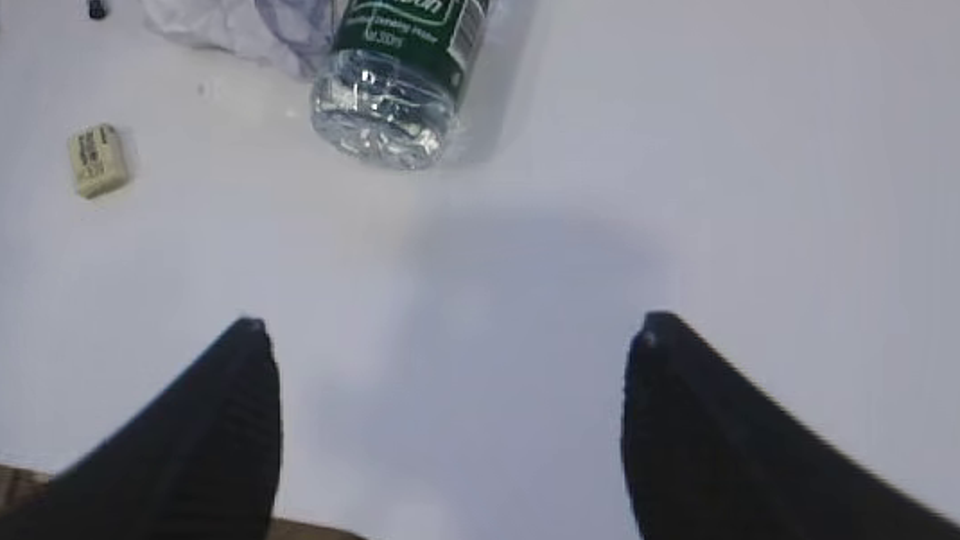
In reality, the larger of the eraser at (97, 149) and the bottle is the bottle.
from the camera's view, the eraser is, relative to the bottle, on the left.
